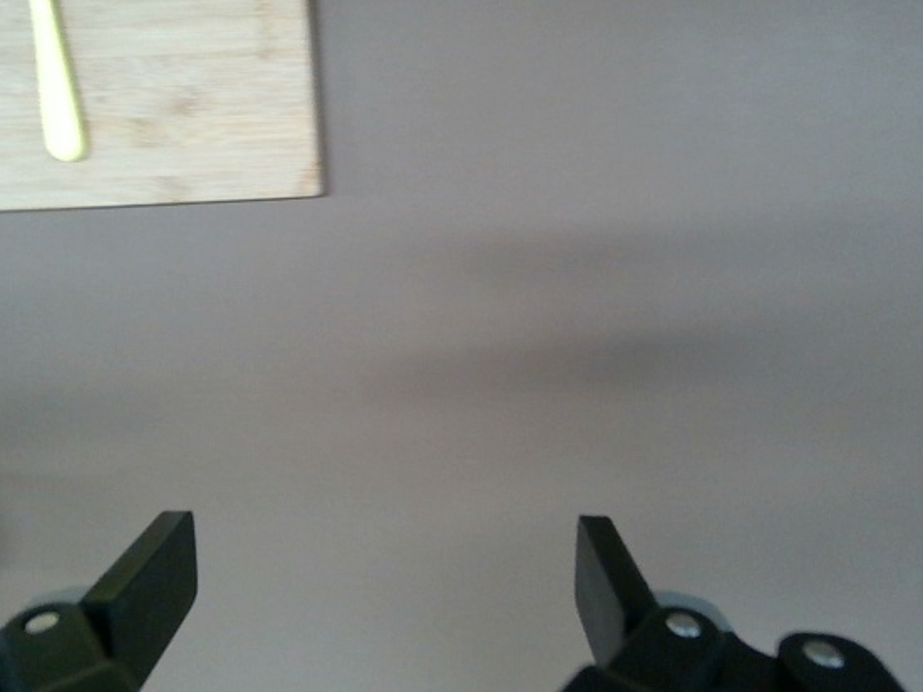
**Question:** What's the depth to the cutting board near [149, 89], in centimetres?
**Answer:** 42.2 centimetres

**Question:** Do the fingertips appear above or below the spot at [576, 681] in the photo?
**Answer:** Above

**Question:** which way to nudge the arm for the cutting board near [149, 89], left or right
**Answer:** Left

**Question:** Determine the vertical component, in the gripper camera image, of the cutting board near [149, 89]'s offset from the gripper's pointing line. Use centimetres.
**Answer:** Up by 16.2 centimetres

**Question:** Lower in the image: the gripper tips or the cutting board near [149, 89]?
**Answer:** The gripper tips

